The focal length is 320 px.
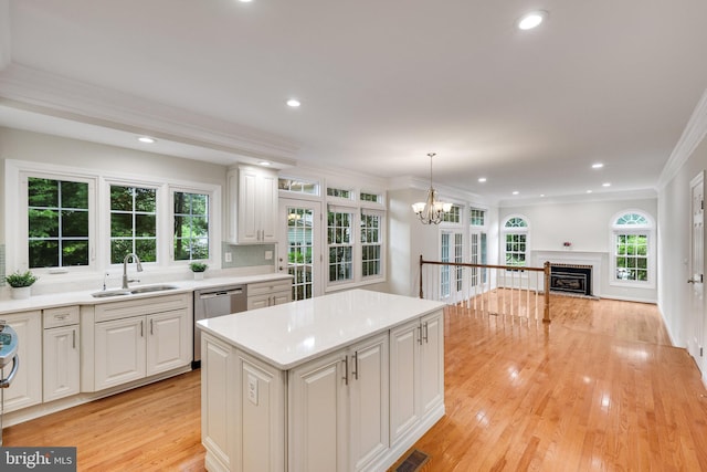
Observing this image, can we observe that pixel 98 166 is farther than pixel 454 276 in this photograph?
No

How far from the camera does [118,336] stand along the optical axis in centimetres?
288

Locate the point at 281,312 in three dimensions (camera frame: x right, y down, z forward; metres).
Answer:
(-0.52, 0.55, 2.30)

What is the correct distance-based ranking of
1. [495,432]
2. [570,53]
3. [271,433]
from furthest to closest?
[495,432] → [570,53] → [271,433]

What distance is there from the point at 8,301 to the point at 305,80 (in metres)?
3.04

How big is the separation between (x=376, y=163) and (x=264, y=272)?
2.33 meters

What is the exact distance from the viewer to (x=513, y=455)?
83.9 inches

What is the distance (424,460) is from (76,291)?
3421 mm

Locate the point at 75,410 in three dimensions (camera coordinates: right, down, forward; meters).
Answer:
(-2.32, 1.46, 2.68)

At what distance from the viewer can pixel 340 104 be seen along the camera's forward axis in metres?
2.78

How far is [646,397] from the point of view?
2881 millimetres

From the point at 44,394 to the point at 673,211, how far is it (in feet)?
25.6

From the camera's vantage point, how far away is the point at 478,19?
5.49 feet

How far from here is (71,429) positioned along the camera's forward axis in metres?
2.42

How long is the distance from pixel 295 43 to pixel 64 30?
50.4 inches

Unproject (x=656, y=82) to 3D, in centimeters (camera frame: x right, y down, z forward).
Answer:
(222, -113, 235)

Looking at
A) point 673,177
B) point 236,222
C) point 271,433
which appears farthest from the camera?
point 673,177

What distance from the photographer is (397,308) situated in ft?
7.78

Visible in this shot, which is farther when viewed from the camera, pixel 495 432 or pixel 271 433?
pixel 495 432

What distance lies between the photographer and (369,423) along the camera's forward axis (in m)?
1.88

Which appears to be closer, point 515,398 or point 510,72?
point 510,72

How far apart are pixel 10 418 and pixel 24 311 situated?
0.83 metres

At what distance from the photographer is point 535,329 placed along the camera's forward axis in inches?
194
